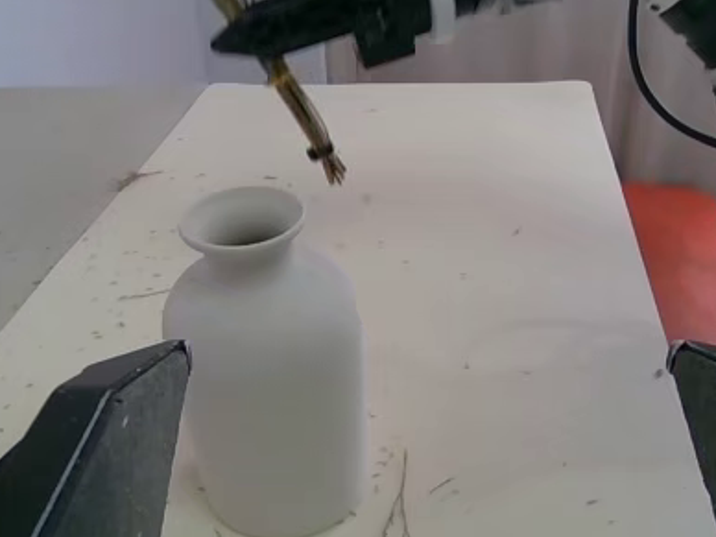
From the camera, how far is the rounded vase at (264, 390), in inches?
10.1
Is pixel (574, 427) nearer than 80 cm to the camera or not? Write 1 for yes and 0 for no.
1
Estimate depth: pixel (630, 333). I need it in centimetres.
40.8
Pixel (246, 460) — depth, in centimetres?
27.6
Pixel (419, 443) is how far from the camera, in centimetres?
34.6
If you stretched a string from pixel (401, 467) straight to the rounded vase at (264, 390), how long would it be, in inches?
4.2
